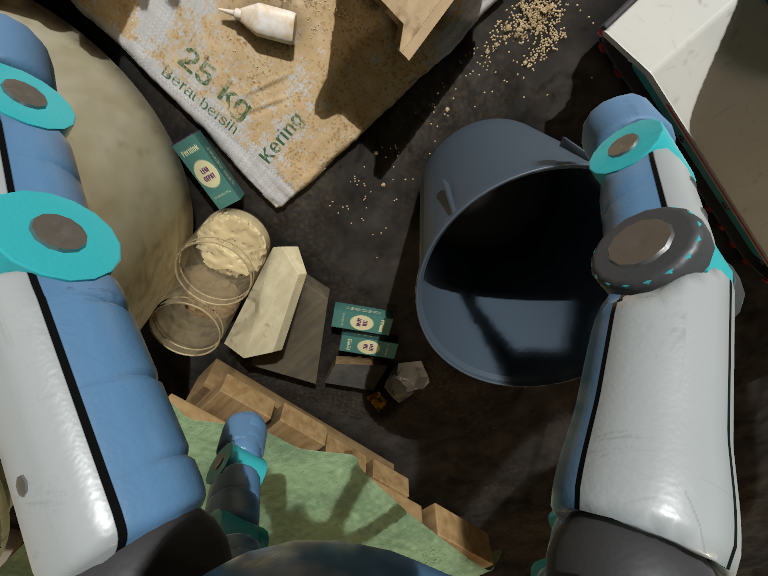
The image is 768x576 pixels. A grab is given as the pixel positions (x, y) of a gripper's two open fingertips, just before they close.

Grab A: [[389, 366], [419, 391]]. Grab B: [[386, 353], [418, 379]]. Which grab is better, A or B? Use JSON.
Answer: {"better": "A", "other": "finger_hits_object"}

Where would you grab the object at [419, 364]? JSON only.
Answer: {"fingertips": [[390, 365], [420, 390]]}

